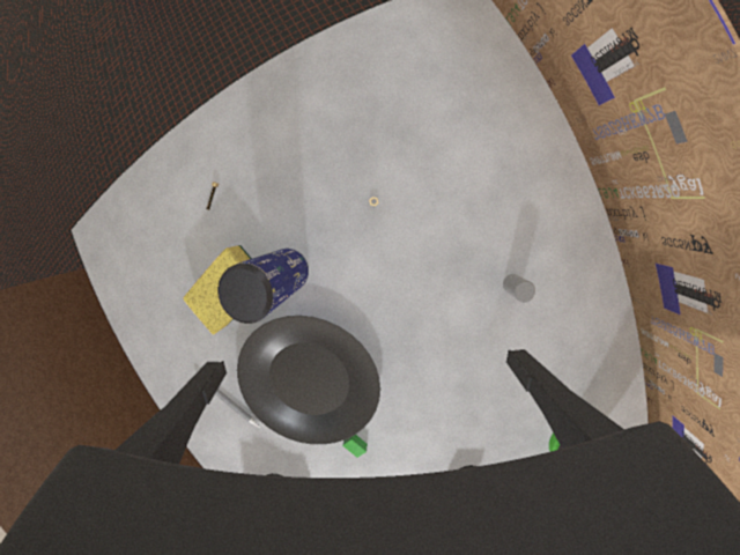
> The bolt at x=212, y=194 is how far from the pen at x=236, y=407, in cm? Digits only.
29.5
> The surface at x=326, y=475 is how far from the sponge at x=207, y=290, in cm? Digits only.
32.8
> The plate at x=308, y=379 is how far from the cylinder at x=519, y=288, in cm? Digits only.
28.3
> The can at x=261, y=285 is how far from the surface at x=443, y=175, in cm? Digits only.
23.5
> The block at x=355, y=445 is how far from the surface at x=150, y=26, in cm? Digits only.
195.2
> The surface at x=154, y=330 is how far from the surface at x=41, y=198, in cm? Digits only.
194.9
